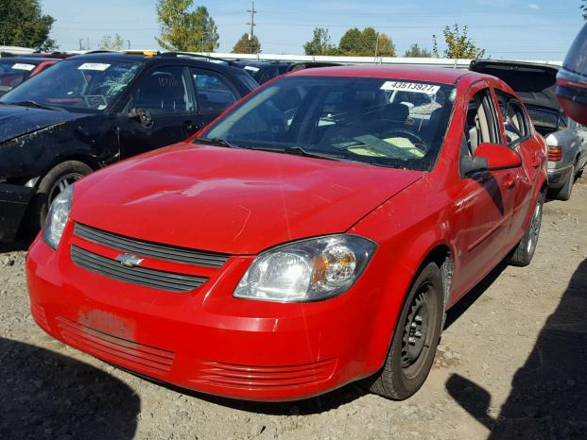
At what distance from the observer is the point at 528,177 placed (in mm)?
4980

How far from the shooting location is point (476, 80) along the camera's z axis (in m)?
4.36

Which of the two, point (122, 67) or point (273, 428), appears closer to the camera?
point (273, 428)

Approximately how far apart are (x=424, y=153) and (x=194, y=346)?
1.80 metres

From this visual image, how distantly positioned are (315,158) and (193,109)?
10.5ft

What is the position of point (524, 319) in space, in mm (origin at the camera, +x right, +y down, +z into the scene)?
(1705, 737, 4607)

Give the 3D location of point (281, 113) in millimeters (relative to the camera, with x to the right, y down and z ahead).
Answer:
(-84, -730, 4279)

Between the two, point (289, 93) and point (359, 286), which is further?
point (289, 93)

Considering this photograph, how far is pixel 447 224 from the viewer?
3294 millimetres

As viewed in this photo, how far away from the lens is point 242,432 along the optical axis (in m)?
2.90

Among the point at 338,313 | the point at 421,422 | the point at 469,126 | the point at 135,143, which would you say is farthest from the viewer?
the point at 135,143

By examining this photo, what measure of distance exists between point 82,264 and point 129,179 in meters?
0.56

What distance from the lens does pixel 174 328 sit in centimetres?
253

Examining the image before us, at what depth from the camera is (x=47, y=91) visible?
6070 mm

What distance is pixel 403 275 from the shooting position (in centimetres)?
285

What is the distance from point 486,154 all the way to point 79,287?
240 cm

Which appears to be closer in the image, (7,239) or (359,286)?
(359,286)

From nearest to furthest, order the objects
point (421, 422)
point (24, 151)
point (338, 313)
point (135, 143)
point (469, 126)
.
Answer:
point (338, 313)
point (421, 422)
point (469, 126)
point (24, 151)
point (135, 143)

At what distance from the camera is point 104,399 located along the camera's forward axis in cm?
309

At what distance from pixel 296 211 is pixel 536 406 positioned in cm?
173

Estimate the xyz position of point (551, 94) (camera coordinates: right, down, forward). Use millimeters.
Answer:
(3693, -1793, 8922)

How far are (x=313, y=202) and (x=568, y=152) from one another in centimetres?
717

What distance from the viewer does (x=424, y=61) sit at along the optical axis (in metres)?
23.7
